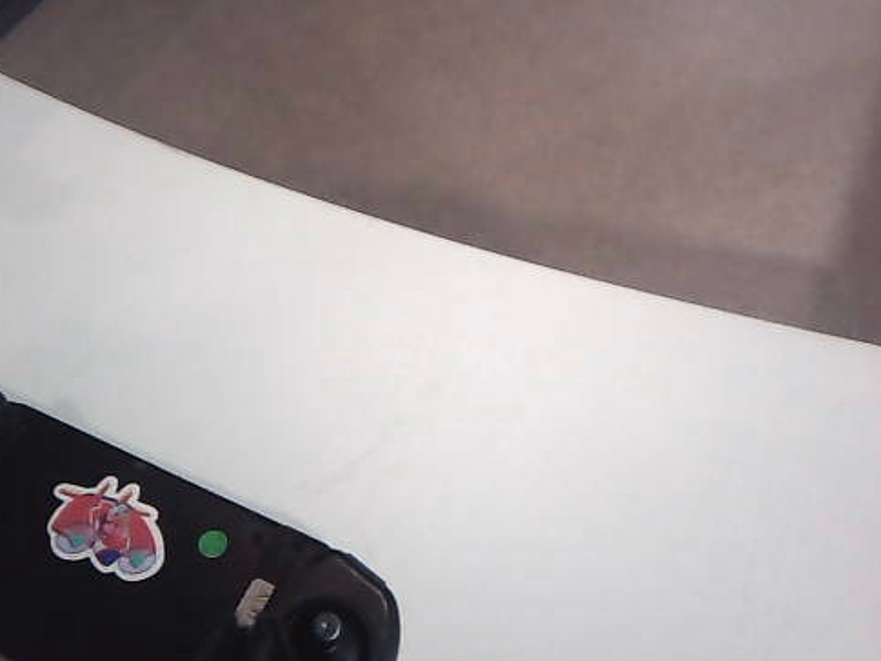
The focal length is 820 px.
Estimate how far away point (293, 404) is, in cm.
35.0
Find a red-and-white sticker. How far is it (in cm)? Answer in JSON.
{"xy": [106, 527], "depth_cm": 29.1}
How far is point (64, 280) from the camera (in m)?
0.39
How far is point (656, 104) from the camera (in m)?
1.44
